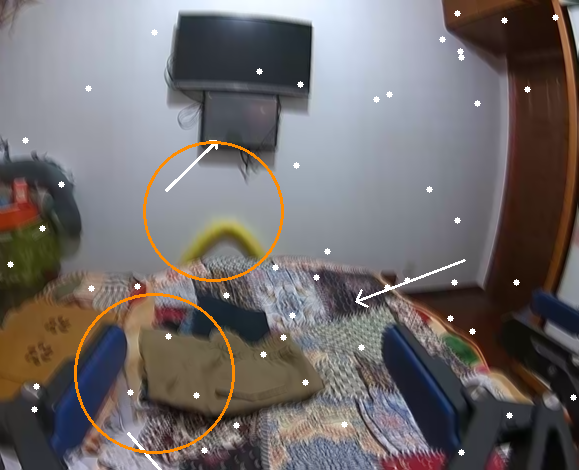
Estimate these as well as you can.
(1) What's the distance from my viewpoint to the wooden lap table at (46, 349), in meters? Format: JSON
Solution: {"answer_m": 0.53}
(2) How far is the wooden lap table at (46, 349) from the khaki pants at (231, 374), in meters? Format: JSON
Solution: {"answer_m": 0.48}
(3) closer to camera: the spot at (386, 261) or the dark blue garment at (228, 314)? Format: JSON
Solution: {"answer": "dark blue garment at (228, 314)"}
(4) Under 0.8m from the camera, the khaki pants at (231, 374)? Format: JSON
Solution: {"answer": true}
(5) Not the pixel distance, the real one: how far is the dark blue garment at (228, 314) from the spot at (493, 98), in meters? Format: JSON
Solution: {"answer_m": 2.53}
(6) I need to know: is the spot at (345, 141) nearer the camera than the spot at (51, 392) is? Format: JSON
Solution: {"answer": false}
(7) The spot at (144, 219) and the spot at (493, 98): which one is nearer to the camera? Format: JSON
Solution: {"answer": "spot at (144, 219)"}
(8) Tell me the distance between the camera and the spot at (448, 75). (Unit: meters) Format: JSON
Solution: {"answer_m": 1.75}
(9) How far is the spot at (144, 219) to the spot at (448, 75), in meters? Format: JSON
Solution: {"answer_m": 2.21}
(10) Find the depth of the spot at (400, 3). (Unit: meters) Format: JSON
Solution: {"answer_m": 1.53}
